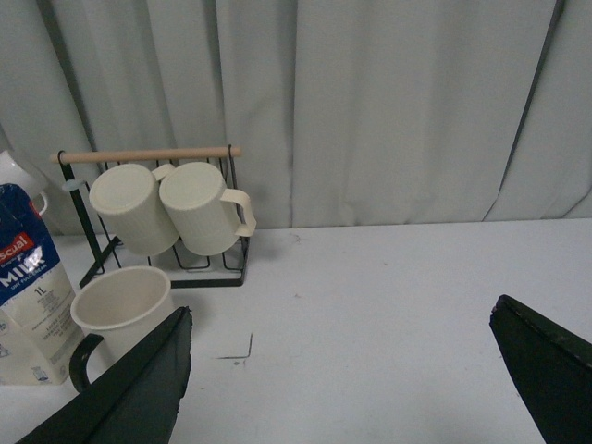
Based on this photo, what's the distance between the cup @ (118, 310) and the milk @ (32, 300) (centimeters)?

That's roughly 9.1 centimeters.

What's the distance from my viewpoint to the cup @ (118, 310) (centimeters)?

Depth: 41.6 centimeters.

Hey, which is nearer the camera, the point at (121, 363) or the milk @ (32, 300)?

That's the point at (121, 363).

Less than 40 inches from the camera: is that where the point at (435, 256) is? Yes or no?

Yes.

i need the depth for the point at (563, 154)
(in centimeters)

54.9 centimeters or so.

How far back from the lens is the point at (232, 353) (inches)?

It's about 16.3 inches away.

